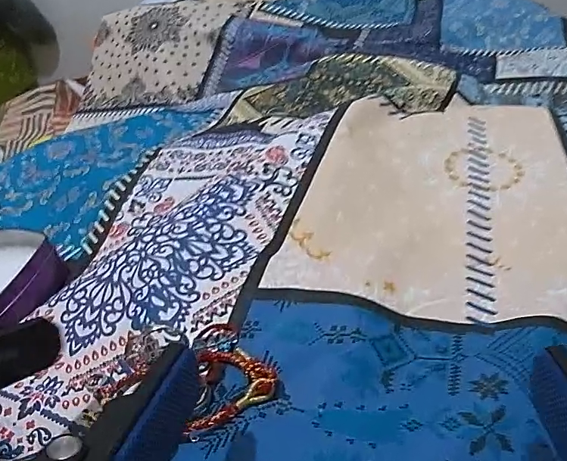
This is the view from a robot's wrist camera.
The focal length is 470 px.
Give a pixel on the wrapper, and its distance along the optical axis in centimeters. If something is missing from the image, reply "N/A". N/A
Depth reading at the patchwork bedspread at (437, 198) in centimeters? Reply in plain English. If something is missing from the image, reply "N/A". The distance from the camera to the patchwork bedspread at (437, 198) is 27.0 cm.
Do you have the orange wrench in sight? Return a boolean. False
